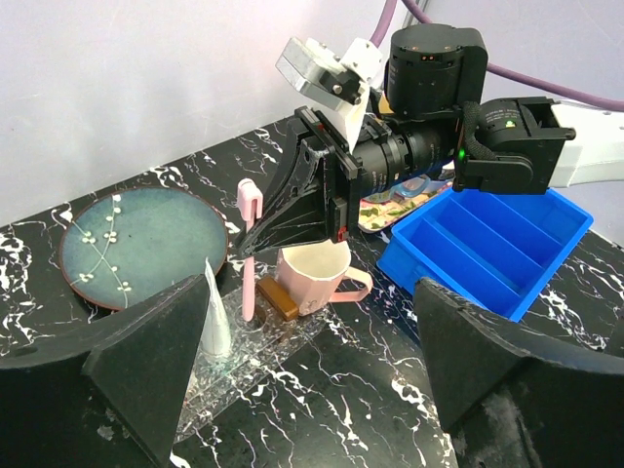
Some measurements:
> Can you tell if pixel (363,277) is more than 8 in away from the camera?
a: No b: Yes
b
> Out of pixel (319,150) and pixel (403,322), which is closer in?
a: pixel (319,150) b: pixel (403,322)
a
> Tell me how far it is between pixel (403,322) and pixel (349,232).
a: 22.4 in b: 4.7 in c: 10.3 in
c
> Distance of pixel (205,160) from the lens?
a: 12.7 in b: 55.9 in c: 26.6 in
c
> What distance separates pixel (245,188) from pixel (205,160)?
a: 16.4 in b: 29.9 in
a
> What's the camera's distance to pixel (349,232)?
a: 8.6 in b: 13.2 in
b
